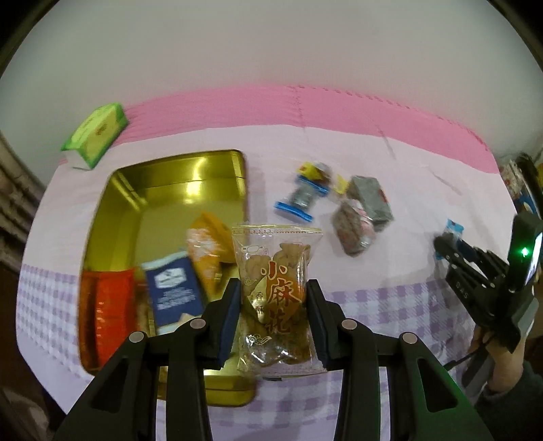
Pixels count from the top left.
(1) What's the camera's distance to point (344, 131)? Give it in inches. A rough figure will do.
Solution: 12 inches
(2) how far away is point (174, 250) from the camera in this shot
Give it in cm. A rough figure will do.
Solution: 21 centimeters
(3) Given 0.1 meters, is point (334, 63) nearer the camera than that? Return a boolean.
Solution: False
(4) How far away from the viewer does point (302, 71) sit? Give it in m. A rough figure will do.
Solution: 0.33 meters
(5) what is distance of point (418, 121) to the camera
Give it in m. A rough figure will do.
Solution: 0.34 meters
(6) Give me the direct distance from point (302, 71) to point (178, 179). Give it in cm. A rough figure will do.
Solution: 32 centimeters
